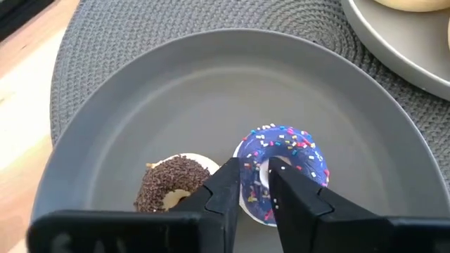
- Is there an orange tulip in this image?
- no
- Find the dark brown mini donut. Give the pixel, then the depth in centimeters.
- (169,180), 10.7cm
